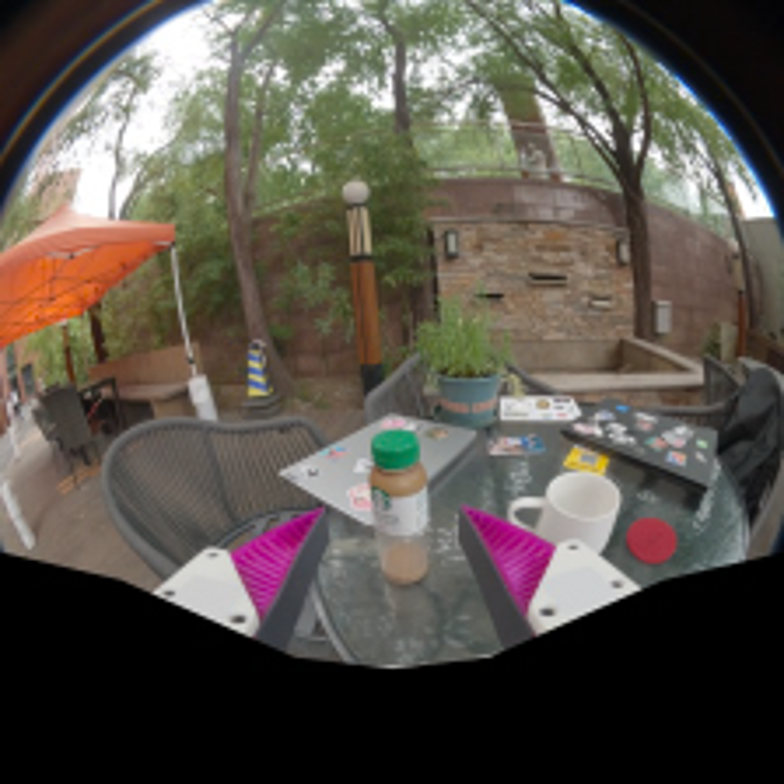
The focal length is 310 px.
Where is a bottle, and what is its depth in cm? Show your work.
Position in the image: (397, 481)
Opposite edges: (375, 509), (424, 504)
Size in pixels = sqrt((424 - 375)^2 + (509 - 504)^2) = 49 px
Physical size: about 4.3 cm
Depth = focal length * physical size / size in pixels = 310 * 4.3 / 49 = 27.2 cm
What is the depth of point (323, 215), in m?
2.709
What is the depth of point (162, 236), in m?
2.102
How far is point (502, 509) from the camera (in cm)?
39.3
